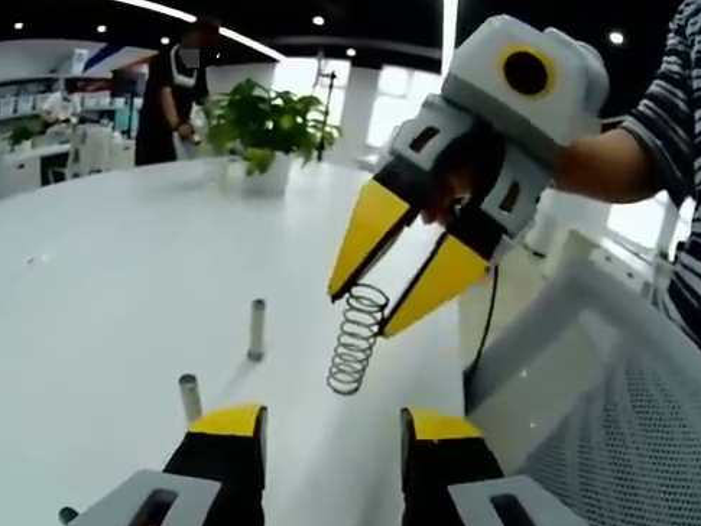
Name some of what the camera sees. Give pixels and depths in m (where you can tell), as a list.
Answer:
- plant (266, 123): 0.752 m
- mesh chair (636, 415)
- spring (357, 338)
- person (178, 97)

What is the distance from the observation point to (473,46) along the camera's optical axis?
4.58 inches

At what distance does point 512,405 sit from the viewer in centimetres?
23.5

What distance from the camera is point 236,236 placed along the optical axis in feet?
1.666

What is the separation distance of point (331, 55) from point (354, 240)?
17.813 feet

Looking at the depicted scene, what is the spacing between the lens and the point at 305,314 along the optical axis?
0.337 meters

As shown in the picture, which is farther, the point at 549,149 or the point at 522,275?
the point at 522,275

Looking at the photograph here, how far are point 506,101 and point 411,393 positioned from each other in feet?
0.775

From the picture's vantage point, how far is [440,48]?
139.01 inches

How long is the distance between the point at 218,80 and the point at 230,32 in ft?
3.466

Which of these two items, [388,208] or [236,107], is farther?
[236,107]

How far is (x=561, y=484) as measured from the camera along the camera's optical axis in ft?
0.442

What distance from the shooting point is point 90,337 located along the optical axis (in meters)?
0.208

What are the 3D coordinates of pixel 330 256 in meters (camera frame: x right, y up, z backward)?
(-0.034, 0.011, -0.507)

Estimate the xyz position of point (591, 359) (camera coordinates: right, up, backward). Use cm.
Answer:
(19.7, -7.7, -18.3)

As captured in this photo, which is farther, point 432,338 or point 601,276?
point 432,338

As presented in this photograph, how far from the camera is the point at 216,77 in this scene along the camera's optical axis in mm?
4486

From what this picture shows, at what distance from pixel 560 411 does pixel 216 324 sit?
327mm
